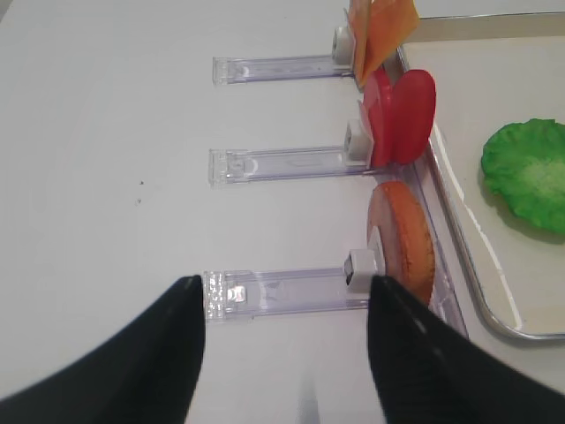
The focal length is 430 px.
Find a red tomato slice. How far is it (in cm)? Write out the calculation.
Pixel: (415, 88)
Edges: (413, 70), (413, 161)
Apparent size = 161 - 70 = 91 px
Physical size: about 7.1 cm
Distance = focal length * physical size / apparent size = 430 * 7.1 / 91 = 33.5 cm
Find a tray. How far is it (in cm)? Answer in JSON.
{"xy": [513, 52], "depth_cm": 48.0}
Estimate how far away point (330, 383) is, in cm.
29.1
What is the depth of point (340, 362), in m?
0.298
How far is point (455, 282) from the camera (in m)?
0.331
